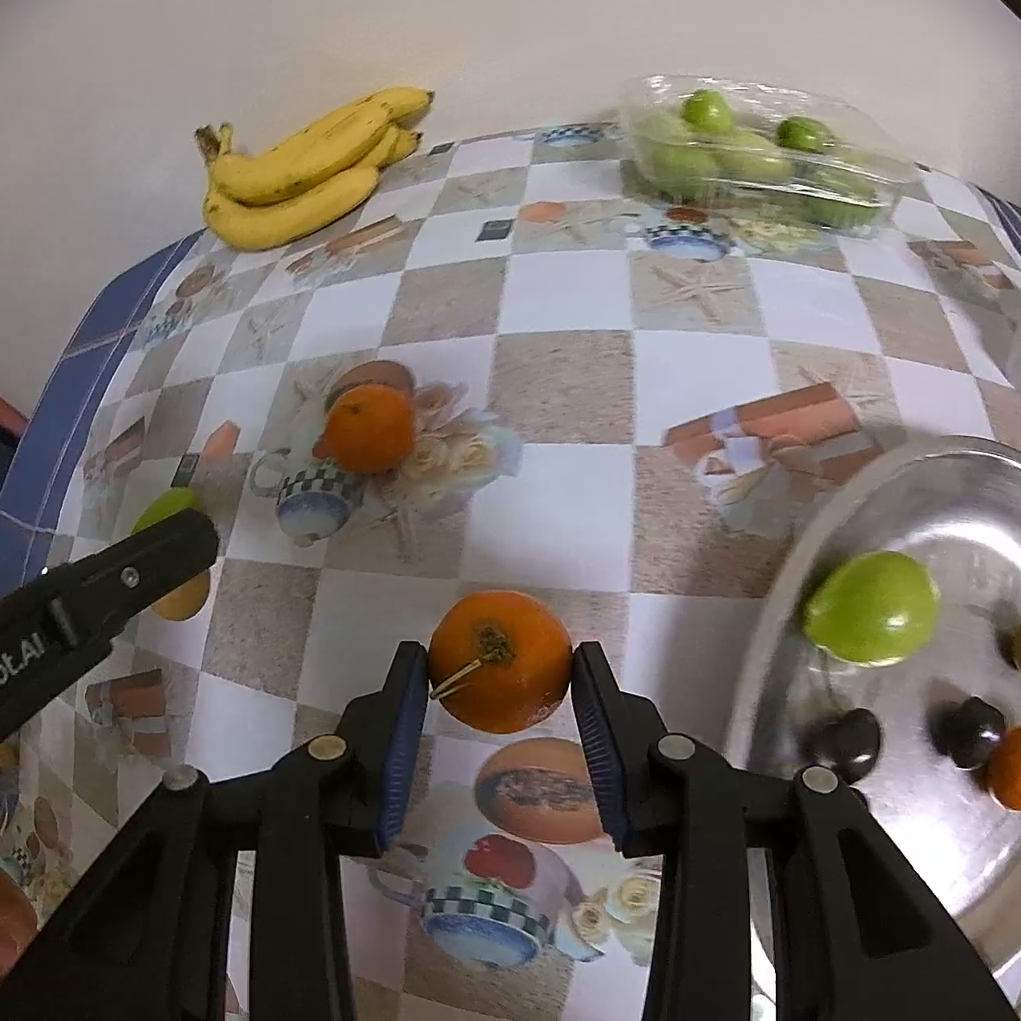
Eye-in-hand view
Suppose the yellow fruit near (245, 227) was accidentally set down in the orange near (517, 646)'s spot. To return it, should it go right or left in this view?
left

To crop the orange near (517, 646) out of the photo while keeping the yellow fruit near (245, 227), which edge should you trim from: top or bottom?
bottom

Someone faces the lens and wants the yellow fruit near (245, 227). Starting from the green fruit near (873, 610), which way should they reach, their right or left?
right

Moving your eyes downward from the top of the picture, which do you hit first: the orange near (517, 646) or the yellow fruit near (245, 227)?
the yellow fruit

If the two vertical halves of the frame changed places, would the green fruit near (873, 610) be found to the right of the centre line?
no

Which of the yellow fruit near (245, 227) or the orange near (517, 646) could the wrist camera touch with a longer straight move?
the yellow fruit

